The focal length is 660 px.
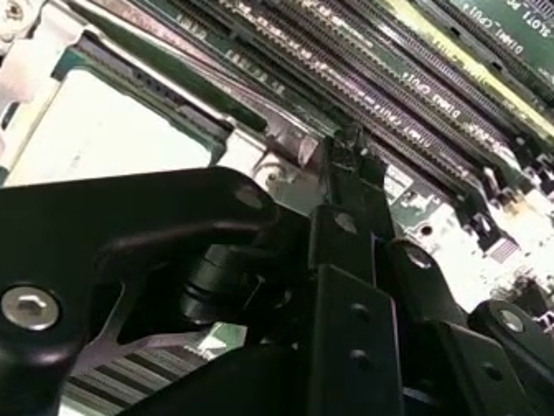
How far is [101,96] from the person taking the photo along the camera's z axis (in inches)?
5.92

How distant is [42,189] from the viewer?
9.1 cm

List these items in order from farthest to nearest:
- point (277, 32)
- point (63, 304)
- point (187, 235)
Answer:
point (277, 32)
point (187, 235)
point (63, 304)

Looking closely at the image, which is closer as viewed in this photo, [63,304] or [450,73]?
[63,304]

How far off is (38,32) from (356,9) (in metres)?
0.070

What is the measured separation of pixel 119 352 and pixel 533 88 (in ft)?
0.360

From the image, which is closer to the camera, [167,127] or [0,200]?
[0,200]

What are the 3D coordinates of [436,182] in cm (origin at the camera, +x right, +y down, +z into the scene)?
(4.0, -0.6, 16.3)

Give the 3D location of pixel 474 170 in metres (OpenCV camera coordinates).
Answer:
(0.049, -0.009, 0.161)

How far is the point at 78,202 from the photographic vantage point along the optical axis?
0.303 feet

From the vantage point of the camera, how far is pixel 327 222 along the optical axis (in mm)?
118

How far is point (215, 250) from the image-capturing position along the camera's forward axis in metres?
0.105

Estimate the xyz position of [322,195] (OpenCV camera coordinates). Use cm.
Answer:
(1.0, -0.3, 13.7)

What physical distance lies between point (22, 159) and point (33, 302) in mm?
94

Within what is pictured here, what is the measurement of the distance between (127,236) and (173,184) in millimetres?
19

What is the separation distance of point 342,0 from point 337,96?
22 millimetres

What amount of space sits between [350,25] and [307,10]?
0.034ft

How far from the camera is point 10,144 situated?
0.518 ft

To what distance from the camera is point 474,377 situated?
0.087m

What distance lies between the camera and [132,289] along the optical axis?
0.319 feet

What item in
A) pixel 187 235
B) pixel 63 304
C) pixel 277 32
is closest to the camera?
pixel 63 304

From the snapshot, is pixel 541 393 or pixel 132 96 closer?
pixel 541 393

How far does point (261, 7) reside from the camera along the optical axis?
0.143 m
